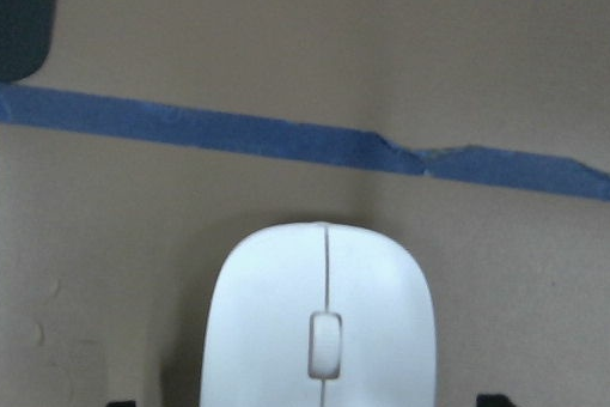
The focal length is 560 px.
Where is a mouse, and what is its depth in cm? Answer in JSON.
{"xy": [316, 406], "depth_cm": 13.4}
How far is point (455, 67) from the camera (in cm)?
14.3
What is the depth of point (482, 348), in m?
0.156
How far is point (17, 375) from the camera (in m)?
0.151
